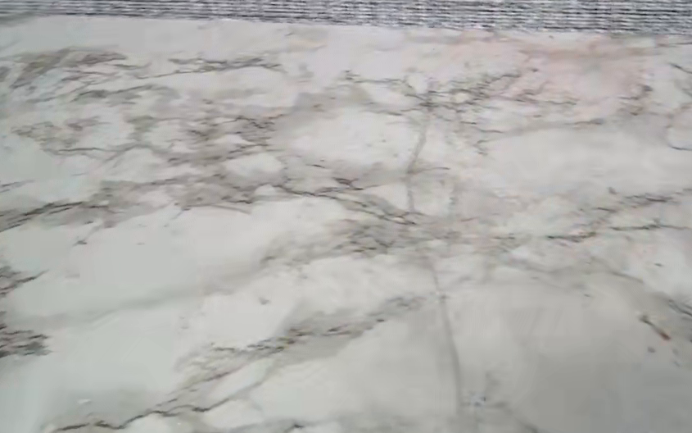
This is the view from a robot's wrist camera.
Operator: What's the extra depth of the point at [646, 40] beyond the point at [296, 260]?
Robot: With the point at [296, 260] set to zero depth, the point at [646, 40] sits at 6.4 cm.
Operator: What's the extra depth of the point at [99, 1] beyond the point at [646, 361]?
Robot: With the point at [646, 361] set to zero depth, the point at [99, 1] sits at 35.5 cm.
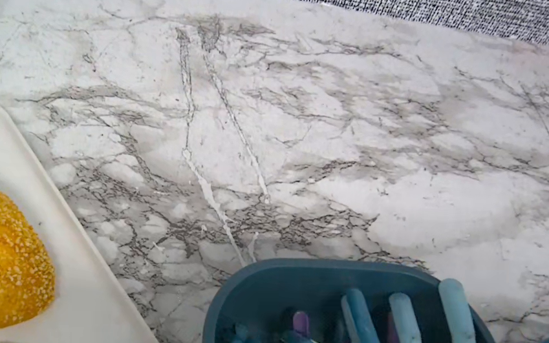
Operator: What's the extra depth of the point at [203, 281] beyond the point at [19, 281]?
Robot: With the point at [19, 281] set to zero depth, the point at [203, 281] sits at 7.7 cm.
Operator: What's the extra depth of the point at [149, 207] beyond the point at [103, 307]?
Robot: With the point at [103, 307] set to zero depth, the point at [149, 207] sits at 6.0 cm.
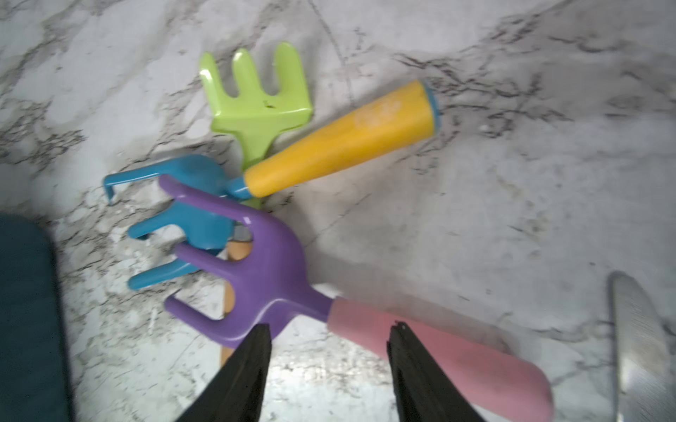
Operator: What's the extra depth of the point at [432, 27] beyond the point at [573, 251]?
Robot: With the point at [573, 251] set to zero depth, the point at [432, 27] sits at 2.2 cm.
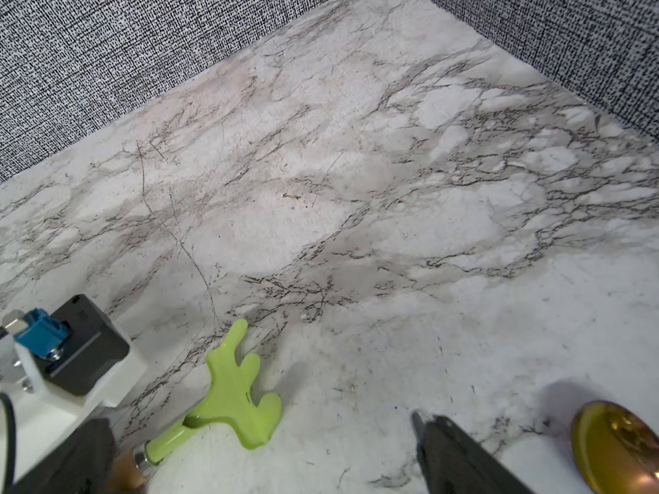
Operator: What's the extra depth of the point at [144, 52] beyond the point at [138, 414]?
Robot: With the point at [138, 414] set to zero depth, the point at [144, 52] sits at 19.2 cm.
